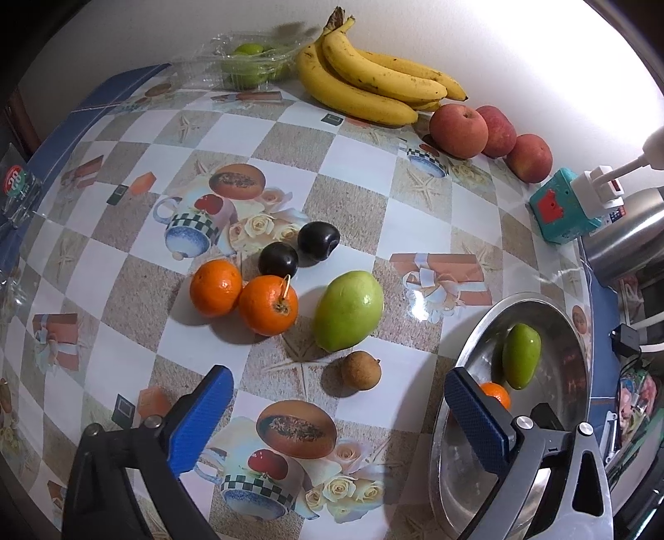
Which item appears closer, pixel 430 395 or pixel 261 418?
pixel 261 418

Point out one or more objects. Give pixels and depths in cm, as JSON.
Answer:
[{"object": "counter", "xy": [353, 207], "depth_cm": 20.2}, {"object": "brown round fruit", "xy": [360, 369], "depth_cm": 14.6}, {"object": "larger green mango", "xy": [347, 310], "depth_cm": 14.2}]

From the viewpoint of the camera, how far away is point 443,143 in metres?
0.240

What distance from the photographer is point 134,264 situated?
157mm

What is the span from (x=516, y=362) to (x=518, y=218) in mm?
189

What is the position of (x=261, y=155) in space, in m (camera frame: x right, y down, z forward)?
(-0.069, -0.127, 0.204)

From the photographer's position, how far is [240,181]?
0.193 m

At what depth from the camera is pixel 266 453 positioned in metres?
0.138

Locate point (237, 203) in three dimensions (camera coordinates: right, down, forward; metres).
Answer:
(-0.080, -0.072, 0.187)

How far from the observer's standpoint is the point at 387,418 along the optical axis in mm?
159

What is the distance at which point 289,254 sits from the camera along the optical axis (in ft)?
0.528

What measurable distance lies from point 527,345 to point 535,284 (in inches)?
4.05

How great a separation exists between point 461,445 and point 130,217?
342 mm

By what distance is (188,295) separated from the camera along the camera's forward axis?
6.28 inches

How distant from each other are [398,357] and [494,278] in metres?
0.126

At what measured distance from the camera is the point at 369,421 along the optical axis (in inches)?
6.18

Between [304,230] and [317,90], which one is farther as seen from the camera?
[317,90]

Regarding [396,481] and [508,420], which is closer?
[508,420]
